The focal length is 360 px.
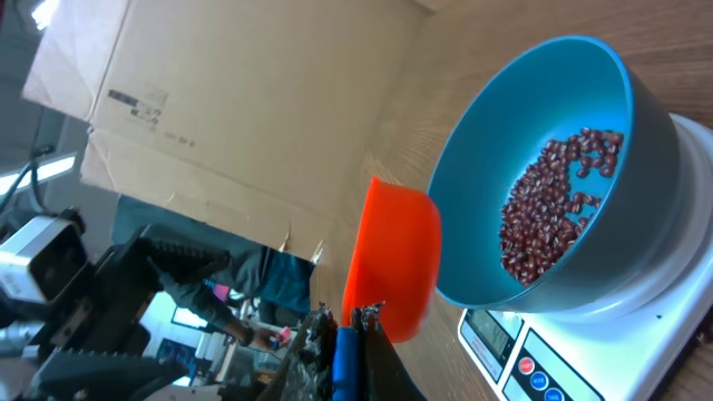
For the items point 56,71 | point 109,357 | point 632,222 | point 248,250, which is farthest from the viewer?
point 248,250

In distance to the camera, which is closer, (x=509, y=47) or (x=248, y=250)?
(x=509, y=47)

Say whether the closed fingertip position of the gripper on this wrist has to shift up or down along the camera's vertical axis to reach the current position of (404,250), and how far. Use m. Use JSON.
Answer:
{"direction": "up", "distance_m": 0.018}

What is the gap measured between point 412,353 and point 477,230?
0.678ft

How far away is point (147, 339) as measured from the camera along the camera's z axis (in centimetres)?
30.1

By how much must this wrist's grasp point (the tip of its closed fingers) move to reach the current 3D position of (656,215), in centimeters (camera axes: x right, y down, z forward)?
(13.3, -2.8, 6.3)

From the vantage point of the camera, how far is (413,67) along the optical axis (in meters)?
0.88

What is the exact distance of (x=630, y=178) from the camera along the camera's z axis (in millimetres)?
142

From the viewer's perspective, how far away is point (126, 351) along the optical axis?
11.12 inches

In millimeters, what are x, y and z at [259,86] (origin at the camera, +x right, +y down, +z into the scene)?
(-239, -284, 912)

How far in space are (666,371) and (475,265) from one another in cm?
11.5

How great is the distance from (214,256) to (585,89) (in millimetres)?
303

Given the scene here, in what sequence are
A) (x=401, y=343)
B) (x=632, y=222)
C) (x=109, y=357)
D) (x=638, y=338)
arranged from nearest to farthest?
1. (x=632, y=222)
2. (x=638, y=338)
3. (x=109, y=357)
4. (x=401, y=343)

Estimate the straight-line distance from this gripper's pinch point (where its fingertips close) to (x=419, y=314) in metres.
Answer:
0.04

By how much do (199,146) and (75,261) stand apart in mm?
755

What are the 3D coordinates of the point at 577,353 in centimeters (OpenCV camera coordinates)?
(13.4, 9.3, 21.5)

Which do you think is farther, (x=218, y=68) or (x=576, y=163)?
(x=218, y=68)

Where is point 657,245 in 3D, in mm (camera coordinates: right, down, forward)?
(142, 22, 168)

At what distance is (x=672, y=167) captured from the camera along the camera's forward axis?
15.8 centimetres

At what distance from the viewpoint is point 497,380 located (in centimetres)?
27.2

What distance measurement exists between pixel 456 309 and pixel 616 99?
244 millimetres

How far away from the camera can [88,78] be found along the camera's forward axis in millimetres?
851

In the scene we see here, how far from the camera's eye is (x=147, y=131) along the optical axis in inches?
36.17

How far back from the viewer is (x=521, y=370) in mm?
251

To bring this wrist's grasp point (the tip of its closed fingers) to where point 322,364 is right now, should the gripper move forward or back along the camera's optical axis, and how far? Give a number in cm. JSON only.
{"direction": "back", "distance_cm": 2.9}

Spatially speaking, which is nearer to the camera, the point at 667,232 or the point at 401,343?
the point at 667,232

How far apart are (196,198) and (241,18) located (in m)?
0.49
